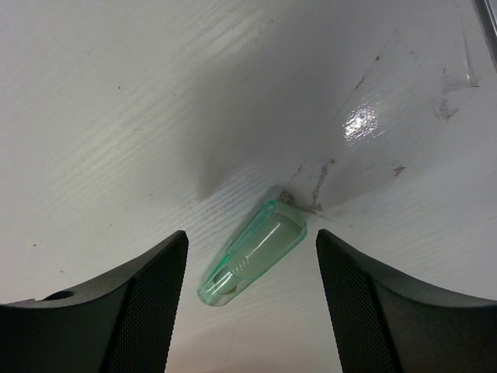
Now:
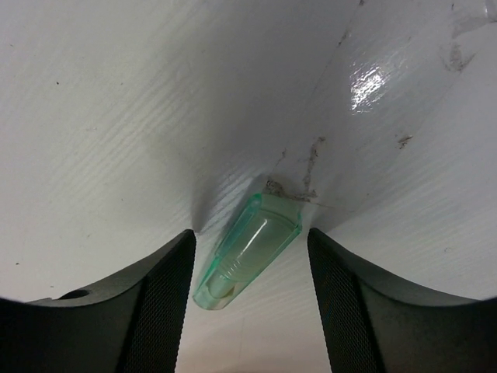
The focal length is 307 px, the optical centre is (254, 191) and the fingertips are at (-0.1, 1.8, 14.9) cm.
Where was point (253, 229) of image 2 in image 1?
[266, 231]
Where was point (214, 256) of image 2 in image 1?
[225, 254]
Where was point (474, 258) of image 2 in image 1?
[448, 278]
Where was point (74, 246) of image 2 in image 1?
[94, 234]
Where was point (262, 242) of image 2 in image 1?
[273, 243]
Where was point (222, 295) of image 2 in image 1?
[226, 292]
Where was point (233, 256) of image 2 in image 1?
[243, 254]
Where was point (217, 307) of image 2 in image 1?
[218, 303]
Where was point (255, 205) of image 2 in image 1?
[270, 209]
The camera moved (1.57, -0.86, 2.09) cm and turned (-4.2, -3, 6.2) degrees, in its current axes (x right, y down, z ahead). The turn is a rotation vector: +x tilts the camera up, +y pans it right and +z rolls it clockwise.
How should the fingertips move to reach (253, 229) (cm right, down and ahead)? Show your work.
In image 1: (266, 231)
Lens distortion: small
Corrected for the turn = (266, 231) rotated by (4.2, 3, -6.2) degrees = (285, 206)
Disparity in x = 285 - 253 = 32 px
Pixels from centre = 285 - 254 = 31 px
Depth = (focal length * move right - pixels from centre * move ahead) / disparity = (307 * 1.57 - 31 * 2.09) / 32 = (481.99 - 64.79) / 32 = 417.2 / 32 = 13.0 cm
Right of the camera = (x - centre x) * depth / focal length = (253 - 254) * 13.0 / 307 = 0.0 cm
Down from the camera = (y - centre y) * depth / focal length = (229 - 191) * 13.0 / 307 = 1.6 cm
From the fingertips = (right, down, depth) - fingertips = (0.0, 1.6, 13.0) - (-0.1, 1.8, 14.9) = (0.1, -0.2, -1.9) cm
If I closed now, would that point be between the fingertips? maybe
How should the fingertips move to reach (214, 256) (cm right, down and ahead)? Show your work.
In image 1: (225, 254)
Lens distortion: small
Corrected for the turn = (225, 254) rotated by (4.2, 3, -6.2) degrees = (247, 233)
Disparity in x = 247 - 214 = 33 px
Pixels from centre = 247 - 254 = -7 px
Depth = (focal length * move right - pixels from centre * move ahead) / disparity = (307 * 1.57 - (-7) * 2.09) / 33 = (481.99 - (-14.63)) / 33 = 496.62 / 33 = 15.0 cm
Right of the camera = (x - centre x) * depth / focal length = (214 - 254) * 15.0 / 307 = -2.0 cm
Down from the camera = (y - centre y) * depth / focal length = (256 - 191) * 15.0 / 307 = 3.2 cm
From the fingertips = (right, down, depth) - fingertips = (-2.0, 3.2, 15.0) - (-0.1, 1.8, 14.9) = (-1.9, 1.4, 0.1) cm
If I closed now, would that point be between the fingertips? maybe
